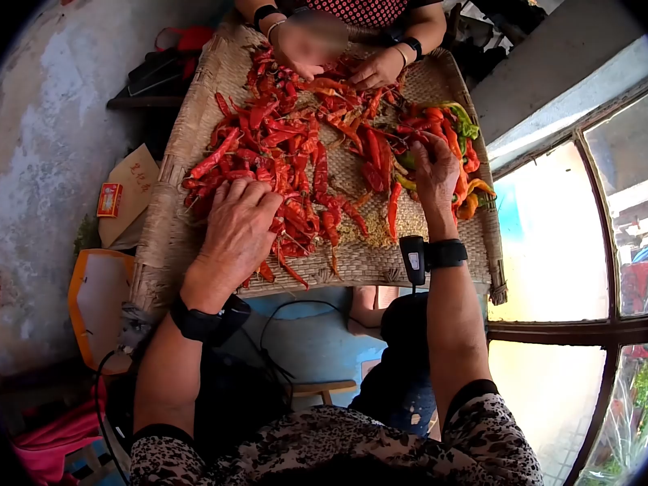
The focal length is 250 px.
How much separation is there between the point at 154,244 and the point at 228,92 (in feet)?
1.007

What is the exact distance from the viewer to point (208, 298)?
225mm

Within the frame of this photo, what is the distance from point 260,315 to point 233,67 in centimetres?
62.2

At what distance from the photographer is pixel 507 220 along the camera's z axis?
83.1cm

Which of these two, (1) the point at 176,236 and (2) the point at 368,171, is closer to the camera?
(1) the point at 176,236

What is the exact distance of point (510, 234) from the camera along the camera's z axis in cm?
80.9

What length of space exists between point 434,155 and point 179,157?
36.6 cm

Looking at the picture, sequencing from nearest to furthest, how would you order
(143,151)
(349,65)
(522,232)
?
(349,65) < (143,151) < (522,232)

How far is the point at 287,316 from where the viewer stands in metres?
0.722

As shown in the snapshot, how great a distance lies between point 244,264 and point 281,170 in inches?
6.03

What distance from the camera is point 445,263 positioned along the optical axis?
11.88 inches

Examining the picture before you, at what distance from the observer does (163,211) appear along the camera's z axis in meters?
0.264

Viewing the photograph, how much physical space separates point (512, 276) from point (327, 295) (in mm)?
733

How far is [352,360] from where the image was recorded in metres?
0.743

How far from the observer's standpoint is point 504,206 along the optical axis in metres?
0.835

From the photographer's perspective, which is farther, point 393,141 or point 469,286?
point 393,141

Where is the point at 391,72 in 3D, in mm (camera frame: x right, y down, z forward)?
(133, -349, 407)

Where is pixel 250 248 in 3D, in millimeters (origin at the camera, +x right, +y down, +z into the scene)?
(-76, 5, 249)

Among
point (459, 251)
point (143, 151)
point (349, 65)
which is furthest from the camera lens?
point (143, 151)

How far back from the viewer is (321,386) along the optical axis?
0.673 meters

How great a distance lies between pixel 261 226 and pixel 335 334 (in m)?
0.590

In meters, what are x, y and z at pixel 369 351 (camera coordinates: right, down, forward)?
(0.145, 0.355, 0.750)

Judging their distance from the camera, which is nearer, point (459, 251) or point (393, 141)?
point (459, 251)
